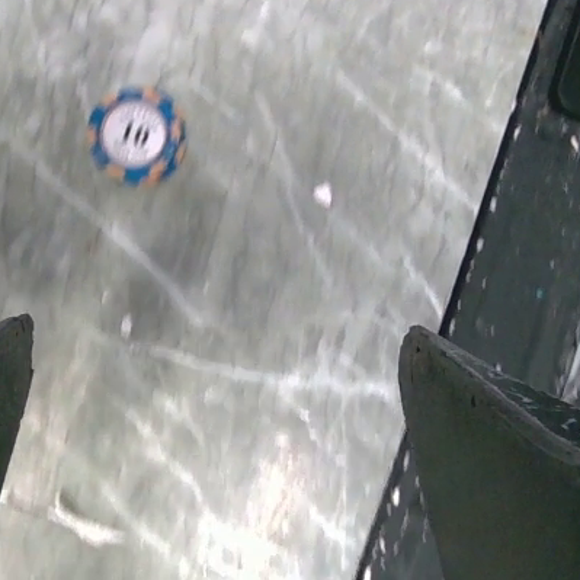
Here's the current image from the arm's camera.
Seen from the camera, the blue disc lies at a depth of 27.3 cm.
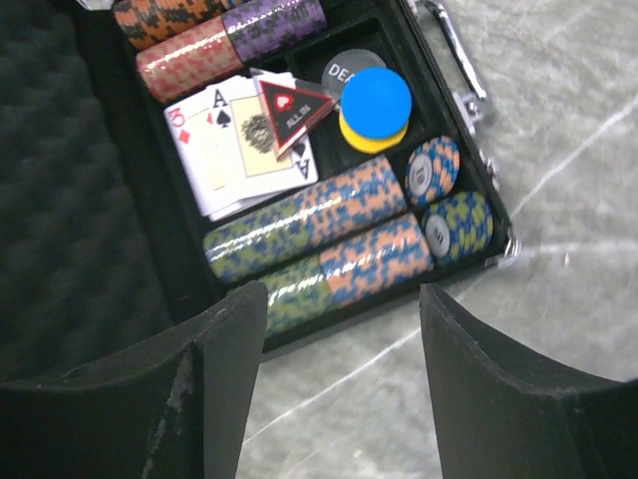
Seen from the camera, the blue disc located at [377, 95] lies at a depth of 30.4 cm.
